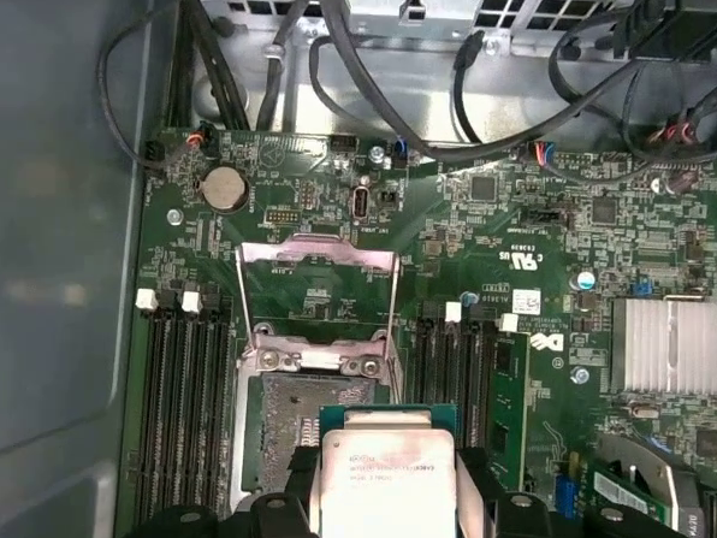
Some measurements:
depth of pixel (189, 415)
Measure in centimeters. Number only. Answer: 21.8
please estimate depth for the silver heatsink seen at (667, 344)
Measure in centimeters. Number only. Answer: 20.8
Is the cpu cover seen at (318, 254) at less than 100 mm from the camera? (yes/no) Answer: no
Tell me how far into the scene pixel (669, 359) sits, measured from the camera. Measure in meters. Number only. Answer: 0.208
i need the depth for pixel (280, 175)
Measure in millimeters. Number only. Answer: 230
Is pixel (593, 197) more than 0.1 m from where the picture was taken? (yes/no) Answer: yes
